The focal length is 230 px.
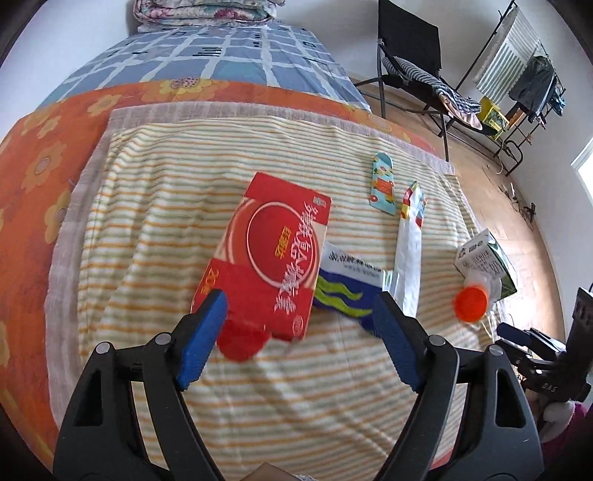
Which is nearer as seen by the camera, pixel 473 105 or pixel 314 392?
pixel 314 392

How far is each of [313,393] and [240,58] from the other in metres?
0.720

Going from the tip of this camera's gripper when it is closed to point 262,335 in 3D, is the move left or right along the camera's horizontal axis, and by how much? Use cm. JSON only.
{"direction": "left", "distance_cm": 2.1}

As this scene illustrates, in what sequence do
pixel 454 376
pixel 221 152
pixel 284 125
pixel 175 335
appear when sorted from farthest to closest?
pixel 284 125, pixel 221 152, pixel 175 335, pixel 454 376

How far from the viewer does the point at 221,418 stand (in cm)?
11.9

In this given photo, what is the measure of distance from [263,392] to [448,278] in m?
0.258

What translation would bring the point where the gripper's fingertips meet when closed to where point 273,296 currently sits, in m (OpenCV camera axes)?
(-0.015, 0.006, 0.014)

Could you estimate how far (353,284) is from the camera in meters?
0.181

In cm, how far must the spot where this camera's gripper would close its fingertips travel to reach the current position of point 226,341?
5.4

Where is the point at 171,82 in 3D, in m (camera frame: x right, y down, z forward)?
(-0.234, -0.282, 0.308)

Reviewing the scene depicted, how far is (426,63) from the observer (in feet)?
3.255

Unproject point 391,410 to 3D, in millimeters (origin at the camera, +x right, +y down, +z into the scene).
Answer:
(88, 165, 152)

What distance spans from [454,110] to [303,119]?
821 millimetres

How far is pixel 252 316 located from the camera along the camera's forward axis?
0.134m

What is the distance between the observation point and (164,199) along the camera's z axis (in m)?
0.186

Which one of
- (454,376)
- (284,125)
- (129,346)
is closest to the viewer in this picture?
(454,376)

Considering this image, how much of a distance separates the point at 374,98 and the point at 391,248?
149.6 cm

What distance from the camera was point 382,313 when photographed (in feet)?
0.328

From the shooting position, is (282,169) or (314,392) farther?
(282,169)

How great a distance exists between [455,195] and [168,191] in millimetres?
461

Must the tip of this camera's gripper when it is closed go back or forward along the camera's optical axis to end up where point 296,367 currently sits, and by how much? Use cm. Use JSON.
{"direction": "forward", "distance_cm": 2.4}

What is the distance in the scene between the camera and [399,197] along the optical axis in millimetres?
289

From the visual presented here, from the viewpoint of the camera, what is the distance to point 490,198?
48.00 inches

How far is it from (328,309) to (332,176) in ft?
0.521

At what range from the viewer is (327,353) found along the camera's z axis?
16.7 cm

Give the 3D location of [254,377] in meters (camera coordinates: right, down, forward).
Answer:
(-0.032, 0.106, 0.142)
